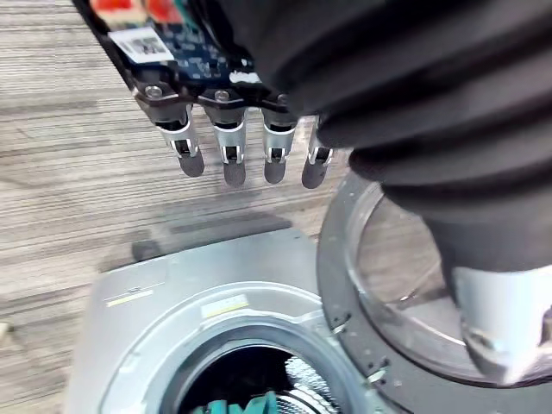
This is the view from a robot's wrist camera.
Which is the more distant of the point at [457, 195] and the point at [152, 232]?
The point at [152, 232].

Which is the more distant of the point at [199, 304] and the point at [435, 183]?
The point at [199, 304].

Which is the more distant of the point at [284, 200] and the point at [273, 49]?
The point at [284, 200].

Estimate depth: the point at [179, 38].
0.074 m.

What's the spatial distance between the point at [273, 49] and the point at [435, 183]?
0.051 m.

